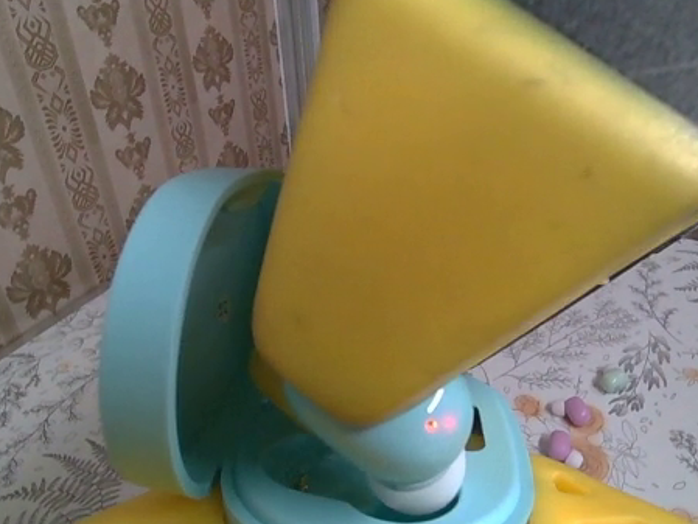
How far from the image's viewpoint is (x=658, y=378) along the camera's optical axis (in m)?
0.451

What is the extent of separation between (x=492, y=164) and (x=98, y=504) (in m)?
0.409

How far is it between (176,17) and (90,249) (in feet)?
0.849

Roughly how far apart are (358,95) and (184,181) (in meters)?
0.029

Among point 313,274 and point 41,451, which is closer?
point 313,274

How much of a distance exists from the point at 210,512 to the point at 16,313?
1.858ft

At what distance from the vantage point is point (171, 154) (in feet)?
2.240

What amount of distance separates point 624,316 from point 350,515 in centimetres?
51.4

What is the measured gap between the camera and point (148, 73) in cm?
63.0

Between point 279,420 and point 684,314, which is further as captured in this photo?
point 684,314

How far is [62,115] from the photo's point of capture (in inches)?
21.91

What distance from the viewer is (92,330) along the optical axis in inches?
21.16

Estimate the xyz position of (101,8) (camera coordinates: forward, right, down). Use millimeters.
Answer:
(566, -228, -234)

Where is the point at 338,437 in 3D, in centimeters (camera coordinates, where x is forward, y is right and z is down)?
(5.8, -0.1, 1.7)

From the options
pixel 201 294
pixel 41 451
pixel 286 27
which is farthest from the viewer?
pixel 286 27

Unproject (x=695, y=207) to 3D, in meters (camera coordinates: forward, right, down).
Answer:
(0.040, 0.023, -0.004)

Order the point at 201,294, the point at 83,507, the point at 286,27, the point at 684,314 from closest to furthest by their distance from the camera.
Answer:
the point at 201,294 → the point at 83,507 → the point at 684,314 → the point at 286,27

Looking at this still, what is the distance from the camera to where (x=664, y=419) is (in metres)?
0.415

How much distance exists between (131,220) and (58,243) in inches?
3.49

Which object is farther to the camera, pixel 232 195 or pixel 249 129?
pixel 249 129

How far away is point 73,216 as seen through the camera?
0.589m

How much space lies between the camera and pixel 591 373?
0.459 m

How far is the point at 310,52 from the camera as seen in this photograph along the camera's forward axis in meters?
0.807
